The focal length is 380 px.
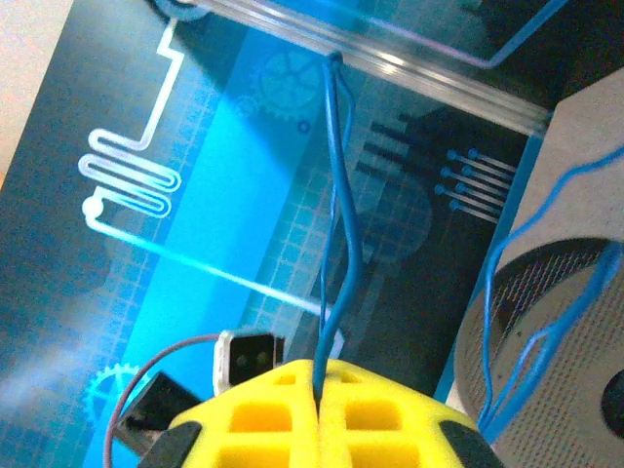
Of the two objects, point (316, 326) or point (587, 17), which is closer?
point (587, 17)

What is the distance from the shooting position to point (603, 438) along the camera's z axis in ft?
0.803

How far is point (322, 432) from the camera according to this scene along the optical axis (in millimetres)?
61

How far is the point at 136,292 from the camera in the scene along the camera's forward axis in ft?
2.443

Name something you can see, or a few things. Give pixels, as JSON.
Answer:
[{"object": "thin blue cable", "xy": [345, 205]}]

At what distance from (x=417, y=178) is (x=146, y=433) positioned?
63.0 centimetres

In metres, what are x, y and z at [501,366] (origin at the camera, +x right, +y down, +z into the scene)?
(0.121, 0.083, 0.244)

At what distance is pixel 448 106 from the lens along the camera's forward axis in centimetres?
76.5

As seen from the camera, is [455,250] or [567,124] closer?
[567,124]

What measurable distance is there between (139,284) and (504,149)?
0.774 m

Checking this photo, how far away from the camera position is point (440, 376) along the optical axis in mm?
759

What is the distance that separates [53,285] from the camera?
0.742 m

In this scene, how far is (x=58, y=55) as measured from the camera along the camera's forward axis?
742mm

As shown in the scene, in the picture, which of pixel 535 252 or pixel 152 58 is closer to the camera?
pixel 535 252

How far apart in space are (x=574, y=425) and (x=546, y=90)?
621 millimetres

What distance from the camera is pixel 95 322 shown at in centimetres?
74.3

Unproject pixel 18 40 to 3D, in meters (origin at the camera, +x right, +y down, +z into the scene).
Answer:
(-0.583, -0.390, 0.747)

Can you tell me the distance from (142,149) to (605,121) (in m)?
0.781
